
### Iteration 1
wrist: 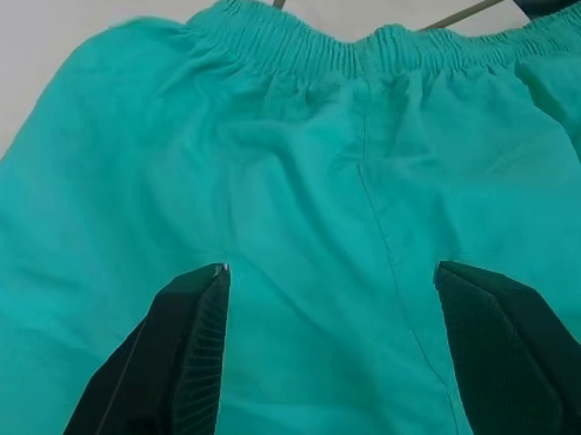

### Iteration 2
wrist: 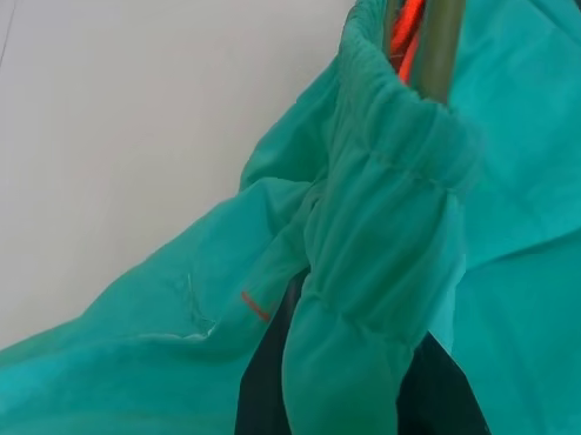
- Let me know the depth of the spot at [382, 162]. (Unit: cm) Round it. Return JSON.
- {"value_cm": 6}
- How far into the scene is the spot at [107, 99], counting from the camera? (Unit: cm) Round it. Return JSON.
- {"value_cm": 33}
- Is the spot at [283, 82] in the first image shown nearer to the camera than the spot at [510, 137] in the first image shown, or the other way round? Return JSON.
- {"value": "spot at [510, 137] in the first image shown"}
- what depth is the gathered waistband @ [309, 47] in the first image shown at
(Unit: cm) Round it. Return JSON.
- {"value_cm": 23}
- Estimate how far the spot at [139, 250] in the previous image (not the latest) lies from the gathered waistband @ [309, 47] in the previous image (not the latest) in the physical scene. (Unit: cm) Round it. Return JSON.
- {"value_cm": 13}
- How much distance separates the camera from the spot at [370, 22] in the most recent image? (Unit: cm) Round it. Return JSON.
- {"value_cm": 8}
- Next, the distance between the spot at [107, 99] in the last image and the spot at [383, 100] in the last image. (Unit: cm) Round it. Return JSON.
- {"value_cm": 31}
